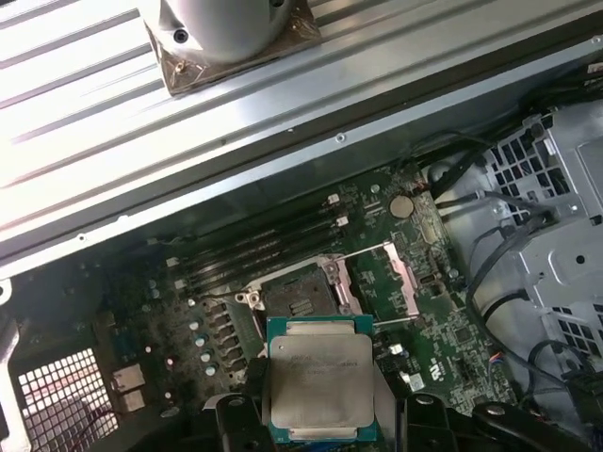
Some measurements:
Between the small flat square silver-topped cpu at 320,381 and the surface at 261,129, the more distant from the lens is the surface at 261,129.
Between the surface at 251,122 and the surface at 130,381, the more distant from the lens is the surface at 251,122.
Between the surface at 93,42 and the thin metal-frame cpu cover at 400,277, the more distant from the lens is the surface at 93,42.
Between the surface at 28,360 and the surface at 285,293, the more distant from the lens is the surface at 285,293.
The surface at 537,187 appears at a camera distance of twenty-nine centimetres.
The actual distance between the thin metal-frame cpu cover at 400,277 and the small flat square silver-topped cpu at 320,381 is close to nineteen centimetres.
